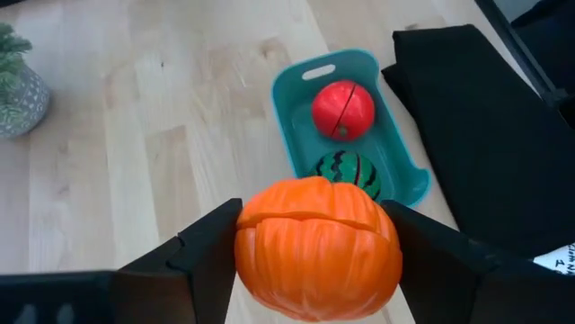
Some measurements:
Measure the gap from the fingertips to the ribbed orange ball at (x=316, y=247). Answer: The fingertips are 3.6 centimeters from the ribbed orange ball at (x=316, y=247).
